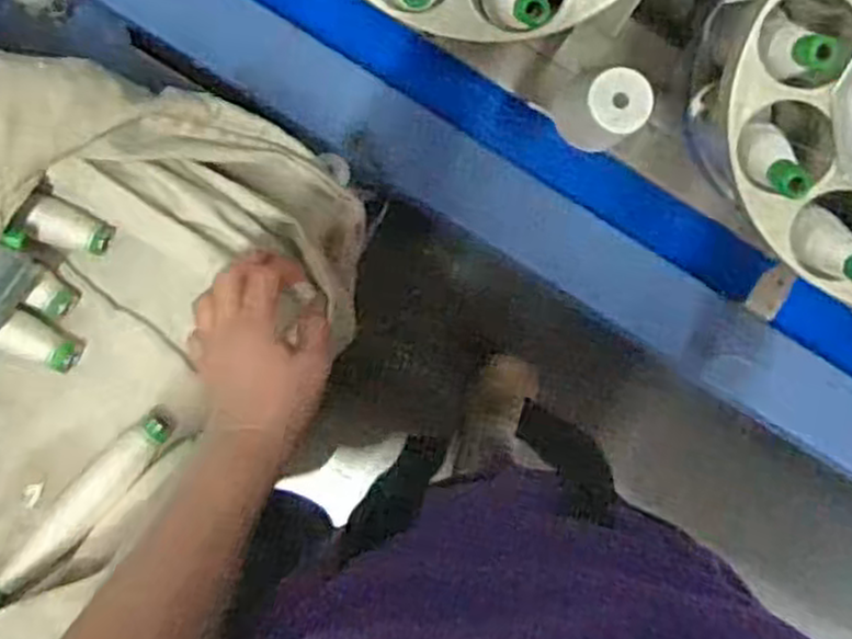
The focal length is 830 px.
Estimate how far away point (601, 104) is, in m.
0.590
